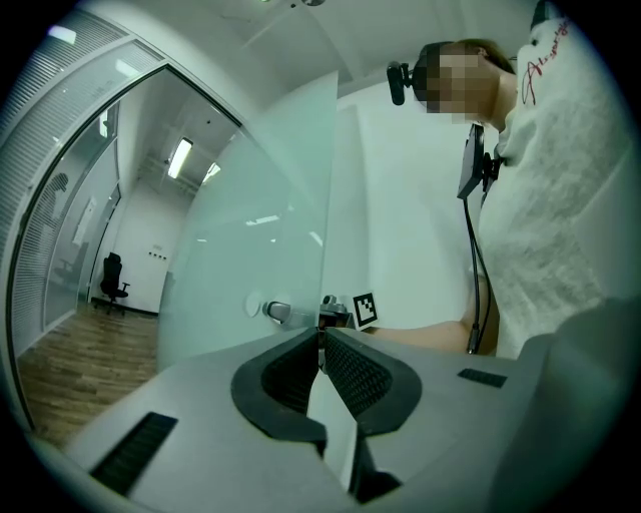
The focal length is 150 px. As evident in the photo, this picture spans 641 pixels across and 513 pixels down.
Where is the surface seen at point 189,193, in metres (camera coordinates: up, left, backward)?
(1.611, 3.449, -3.095)

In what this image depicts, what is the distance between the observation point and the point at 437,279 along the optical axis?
0.315m

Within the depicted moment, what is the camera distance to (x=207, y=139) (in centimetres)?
205.9

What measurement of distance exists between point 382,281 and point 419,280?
95mm

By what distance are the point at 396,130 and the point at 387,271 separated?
0.608m

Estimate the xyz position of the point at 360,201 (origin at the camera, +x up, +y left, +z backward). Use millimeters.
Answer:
(181, -134, -492)

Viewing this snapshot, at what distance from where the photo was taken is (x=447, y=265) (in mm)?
310

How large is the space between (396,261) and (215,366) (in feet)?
1.356

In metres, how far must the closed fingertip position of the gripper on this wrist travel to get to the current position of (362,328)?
0.163

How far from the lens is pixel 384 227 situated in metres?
0.424

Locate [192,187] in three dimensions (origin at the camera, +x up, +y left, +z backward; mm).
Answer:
(1703, 3242, -2978)

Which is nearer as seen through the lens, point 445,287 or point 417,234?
point 445,287

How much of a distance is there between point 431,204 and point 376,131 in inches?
18.25

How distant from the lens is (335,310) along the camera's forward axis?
0.841 ft

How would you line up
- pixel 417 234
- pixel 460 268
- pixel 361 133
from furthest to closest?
pixel 361 133 → pixel 417 234 → pixel 460 268

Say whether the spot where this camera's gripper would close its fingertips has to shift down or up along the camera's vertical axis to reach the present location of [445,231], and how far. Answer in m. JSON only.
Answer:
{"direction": "up", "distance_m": 0.114}

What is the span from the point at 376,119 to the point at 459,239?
70.0 cm

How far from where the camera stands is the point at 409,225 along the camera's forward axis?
1.271 feet

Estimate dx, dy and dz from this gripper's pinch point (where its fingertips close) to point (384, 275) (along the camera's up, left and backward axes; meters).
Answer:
(-0.001, -0.162, -0.277)

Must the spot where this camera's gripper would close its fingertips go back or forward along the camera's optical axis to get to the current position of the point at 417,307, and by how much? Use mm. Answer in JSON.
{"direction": "forward", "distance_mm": 211}

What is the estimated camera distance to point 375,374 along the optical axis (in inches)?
2.48

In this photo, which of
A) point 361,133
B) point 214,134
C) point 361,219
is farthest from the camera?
point 214,134

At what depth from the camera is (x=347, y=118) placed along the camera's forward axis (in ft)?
2.291

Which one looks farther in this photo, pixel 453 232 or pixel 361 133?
pixel 361 133

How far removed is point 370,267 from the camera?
1.357 ft

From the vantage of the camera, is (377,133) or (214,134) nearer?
(377,133)

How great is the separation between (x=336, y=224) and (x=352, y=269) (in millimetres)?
168
